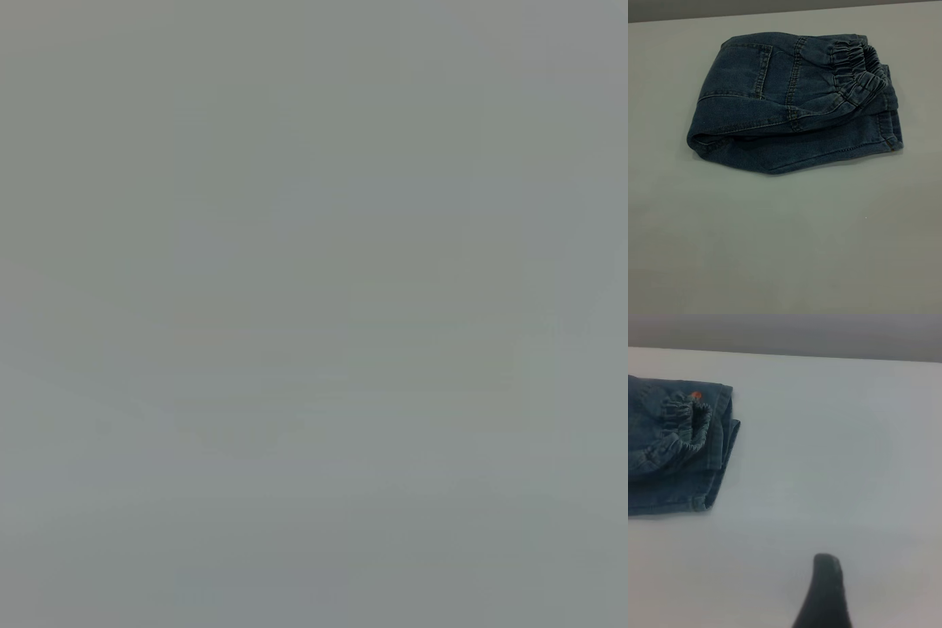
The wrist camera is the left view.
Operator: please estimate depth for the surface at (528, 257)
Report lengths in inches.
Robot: Depth: 22.4 in.
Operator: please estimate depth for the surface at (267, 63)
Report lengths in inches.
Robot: Depth: 24.9 in.
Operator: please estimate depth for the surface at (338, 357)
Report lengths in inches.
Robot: Depth: 21.5 in.
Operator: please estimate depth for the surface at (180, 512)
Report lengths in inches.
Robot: Depth: 20.1 in.
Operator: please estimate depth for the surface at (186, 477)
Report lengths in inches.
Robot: Depth: 20.4 in.
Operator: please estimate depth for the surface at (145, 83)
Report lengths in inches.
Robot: Depth: 24.7 in.
